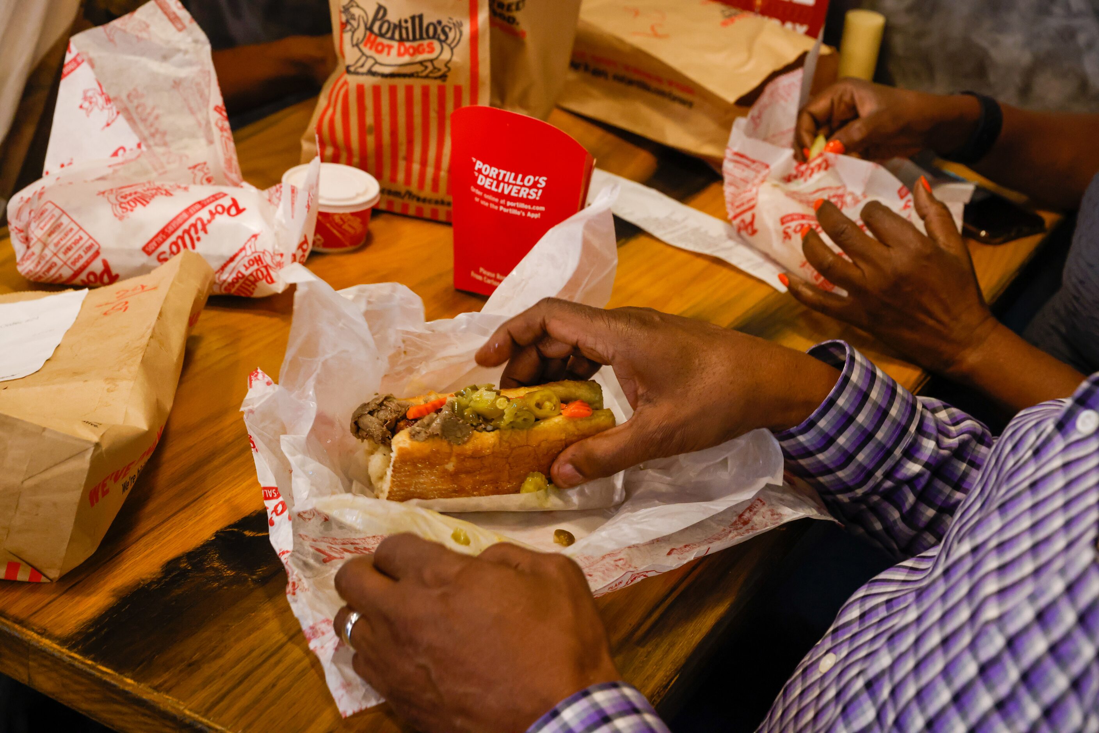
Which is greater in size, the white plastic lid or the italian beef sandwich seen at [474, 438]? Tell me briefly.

The italian beef sandwich comes out bigger.

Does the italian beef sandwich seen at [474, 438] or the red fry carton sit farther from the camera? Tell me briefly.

That's the red fry carton.

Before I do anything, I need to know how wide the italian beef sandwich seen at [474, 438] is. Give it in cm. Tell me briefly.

Around 6.8 cm across.

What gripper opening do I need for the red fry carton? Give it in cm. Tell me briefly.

About 9.7 cm, judging by the image.

